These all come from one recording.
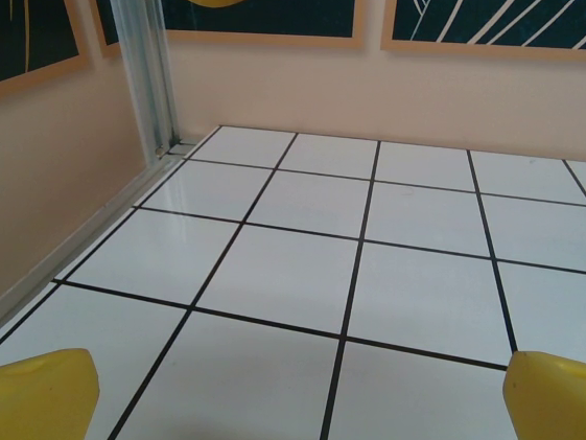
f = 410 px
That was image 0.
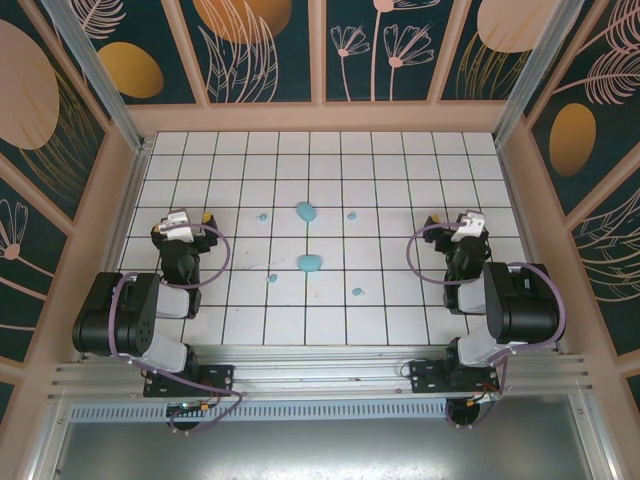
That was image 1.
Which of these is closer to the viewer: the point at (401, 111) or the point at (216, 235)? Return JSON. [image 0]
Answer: {"answer": "point at (216, 235)"}
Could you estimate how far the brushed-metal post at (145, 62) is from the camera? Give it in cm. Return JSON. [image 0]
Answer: {"answer_cm": 48.1}
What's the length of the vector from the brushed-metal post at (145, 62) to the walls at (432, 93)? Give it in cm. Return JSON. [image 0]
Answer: {"answer_cm": 33.0}
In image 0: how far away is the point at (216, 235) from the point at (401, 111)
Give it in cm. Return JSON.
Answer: {"answer_cm": 26.8}
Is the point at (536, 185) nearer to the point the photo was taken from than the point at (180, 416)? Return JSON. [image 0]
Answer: {"answer": false}
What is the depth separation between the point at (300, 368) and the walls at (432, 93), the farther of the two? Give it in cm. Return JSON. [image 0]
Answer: {"answer_cm": 22.1}
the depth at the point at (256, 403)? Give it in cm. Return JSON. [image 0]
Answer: {"answer_cm": 21.4}
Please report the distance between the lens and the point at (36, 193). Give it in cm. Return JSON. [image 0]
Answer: {"answer_cm": 36.0}
